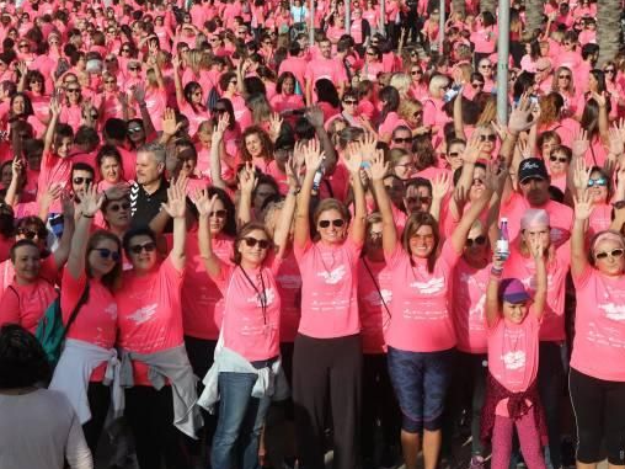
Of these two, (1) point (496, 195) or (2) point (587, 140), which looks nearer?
(1) point (496, 195)

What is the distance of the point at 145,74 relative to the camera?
14.1m

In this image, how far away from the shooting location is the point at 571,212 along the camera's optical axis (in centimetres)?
817

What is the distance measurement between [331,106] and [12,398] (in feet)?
28.0

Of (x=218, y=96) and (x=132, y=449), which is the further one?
(x=218, y=96)

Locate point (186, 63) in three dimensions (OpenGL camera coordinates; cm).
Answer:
(-144, 196, -1515)

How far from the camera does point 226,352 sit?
7.02 meters

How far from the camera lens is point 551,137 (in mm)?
9456

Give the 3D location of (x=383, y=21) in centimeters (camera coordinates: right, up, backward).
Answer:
(134, 403, -2511)

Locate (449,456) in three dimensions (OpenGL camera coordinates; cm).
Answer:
(83, -133, -804)

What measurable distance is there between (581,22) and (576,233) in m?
16.7

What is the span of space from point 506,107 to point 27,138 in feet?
12.8

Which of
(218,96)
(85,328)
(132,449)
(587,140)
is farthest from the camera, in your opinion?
(218,96)

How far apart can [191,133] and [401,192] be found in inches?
155

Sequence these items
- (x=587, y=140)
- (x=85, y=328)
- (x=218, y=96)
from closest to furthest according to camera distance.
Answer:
(x=85, y=328) → (x=587, y=140) → (x=218, y=96)

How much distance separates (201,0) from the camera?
29.3 meters

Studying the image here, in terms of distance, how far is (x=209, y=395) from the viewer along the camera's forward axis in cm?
707

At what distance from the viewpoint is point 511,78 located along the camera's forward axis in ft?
48.2

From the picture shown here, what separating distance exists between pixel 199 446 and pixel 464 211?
208 centimetres

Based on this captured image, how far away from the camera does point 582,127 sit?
10.9 m

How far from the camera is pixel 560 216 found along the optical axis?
8.06 meters

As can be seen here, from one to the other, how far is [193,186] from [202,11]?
66.0 feet

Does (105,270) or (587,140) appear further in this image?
(587,140)
